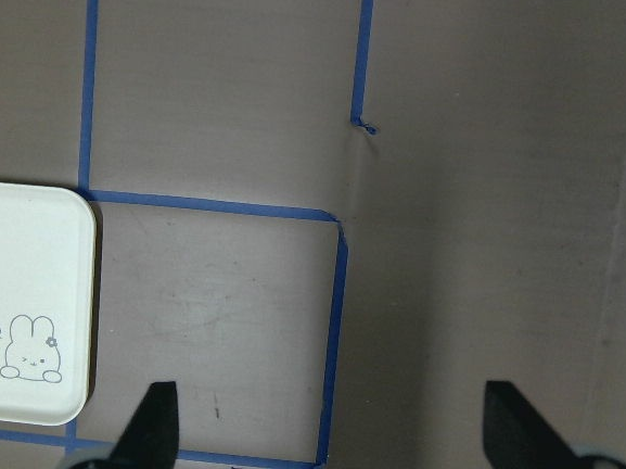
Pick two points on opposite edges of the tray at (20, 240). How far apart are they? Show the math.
Physical size ≈ 22.7 cm
Edges: (12, 420), (22, 185)
Apparent size = sqrt((22 - 12)^2 + (420 - 185)^2) = 235 px
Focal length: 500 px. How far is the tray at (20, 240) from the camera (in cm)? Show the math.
Distance from the camera = focal length * physical size / apparent size = 500 * 22.7 / 235 = 48.3 cm
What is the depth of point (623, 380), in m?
0.461
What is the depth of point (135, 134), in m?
0.454
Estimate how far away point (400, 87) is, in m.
0.442
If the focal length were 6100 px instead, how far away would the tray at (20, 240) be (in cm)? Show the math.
Distance from the camera = focal length * physical size / apparent size = 6100 * 22.7 / 235 = 589.2 cm
